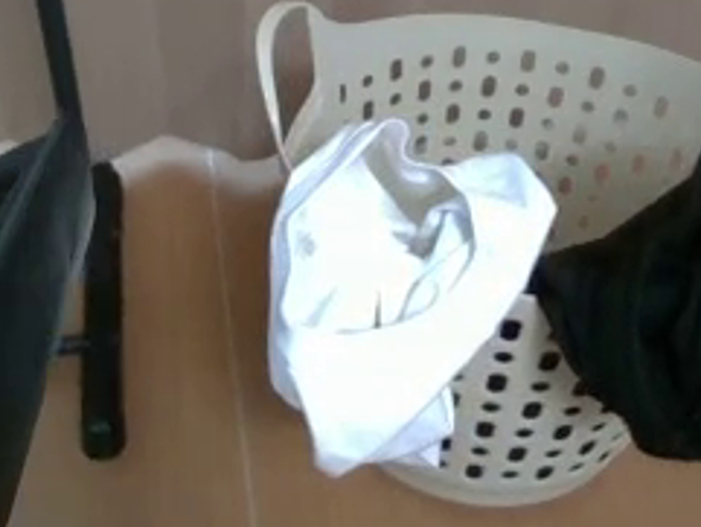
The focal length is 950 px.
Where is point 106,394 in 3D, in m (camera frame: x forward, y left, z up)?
(0.929, 0.237, -0.126)

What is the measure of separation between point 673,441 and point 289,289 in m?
0.262

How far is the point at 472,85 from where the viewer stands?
3.093 ft

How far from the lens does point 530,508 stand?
0.886m

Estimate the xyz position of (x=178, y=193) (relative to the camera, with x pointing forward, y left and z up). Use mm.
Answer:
(1185, 215, 90)

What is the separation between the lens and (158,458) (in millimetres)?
913

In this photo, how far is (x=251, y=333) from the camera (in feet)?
3.363

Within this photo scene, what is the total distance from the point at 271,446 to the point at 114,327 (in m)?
0.212

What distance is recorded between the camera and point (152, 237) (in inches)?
44.38

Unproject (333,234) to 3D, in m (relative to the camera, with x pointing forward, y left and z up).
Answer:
(0.652, 0.011, 0.021)

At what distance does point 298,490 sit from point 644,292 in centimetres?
43.4

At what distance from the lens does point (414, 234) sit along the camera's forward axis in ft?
2.172

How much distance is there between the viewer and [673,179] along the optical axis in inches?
35.30

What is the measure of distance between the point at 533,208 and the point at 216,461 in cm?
45.2

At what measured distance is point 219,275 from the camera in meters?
1.088

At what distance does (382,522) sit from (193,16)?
0.597m

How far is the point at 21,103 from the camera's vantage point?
1.118m
